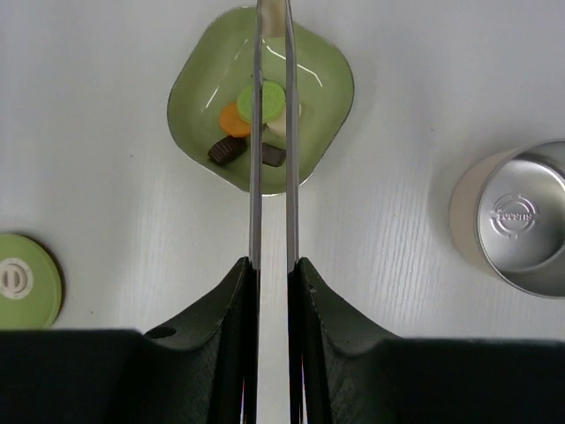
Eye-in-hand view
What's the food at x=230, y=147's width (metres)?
0.021 metres.

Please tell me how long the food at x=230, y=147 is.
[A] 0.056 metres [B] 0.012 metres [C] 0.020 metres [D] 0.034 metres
D

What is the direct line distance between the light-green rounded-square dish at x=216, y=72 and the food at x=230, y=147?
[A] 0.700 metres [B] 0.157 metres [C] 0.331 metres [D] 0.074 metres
D

